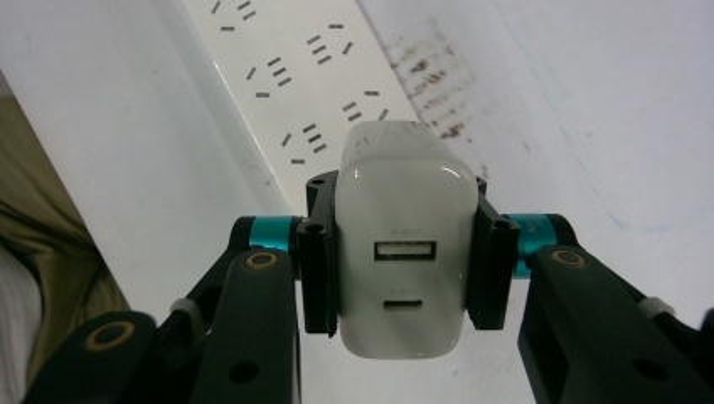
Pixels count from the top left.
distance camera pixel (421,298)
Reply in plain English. Pixel (421,298) has a depth from the camera of 9.2 centimeters.
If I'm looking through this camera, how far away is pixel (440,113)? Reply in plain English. The distance from the camera to pixel (440,113) comes out to 23.0 centimeters.
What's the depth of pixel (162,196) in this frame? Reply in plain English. In camera coordinates, pixel (162,196) has a depth of 23.7 centimeters.
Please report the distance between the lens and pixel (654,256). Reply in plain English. Relative to the camera, pixel (654,256) sits at a depth of 22.8 centimeters.
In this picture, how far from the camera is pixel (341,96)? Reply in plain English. The distance from the camera to pixel (341,96) comes out to 20.3 centimeters.
